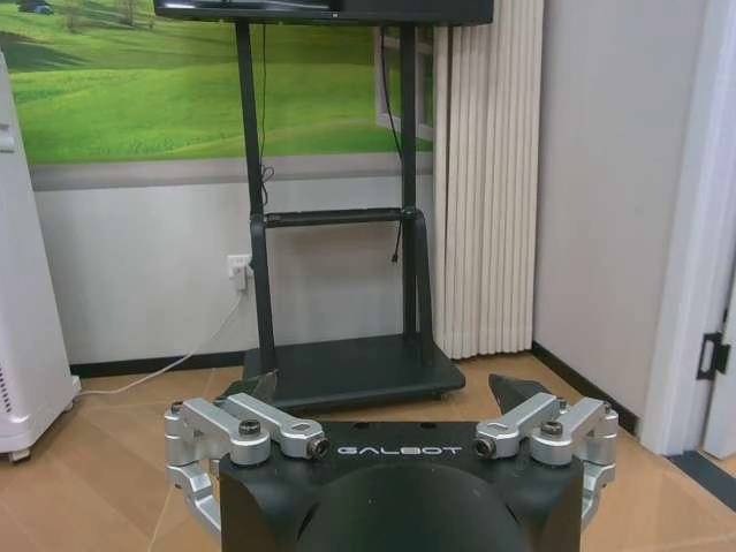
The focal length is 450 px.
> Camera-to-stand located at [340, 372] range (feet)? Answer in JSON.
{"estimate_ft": 4.9}
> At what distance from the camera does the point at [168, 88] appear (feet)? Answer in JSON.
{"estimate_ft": 4.8}
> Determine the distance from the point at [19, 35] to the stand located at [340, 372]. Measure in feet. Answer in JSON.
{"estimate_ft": 4.8}
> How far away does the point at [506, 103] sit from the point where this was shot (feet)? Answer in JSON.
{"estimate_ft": 5.0}
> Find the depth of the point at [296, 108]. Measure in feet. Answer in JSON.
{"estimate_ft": 5.1}
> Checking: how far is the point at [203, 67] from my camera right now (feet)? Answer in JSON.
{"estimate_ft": 4.8}
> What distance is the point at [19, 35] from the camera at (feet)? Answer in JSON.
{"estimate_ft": 4.5}
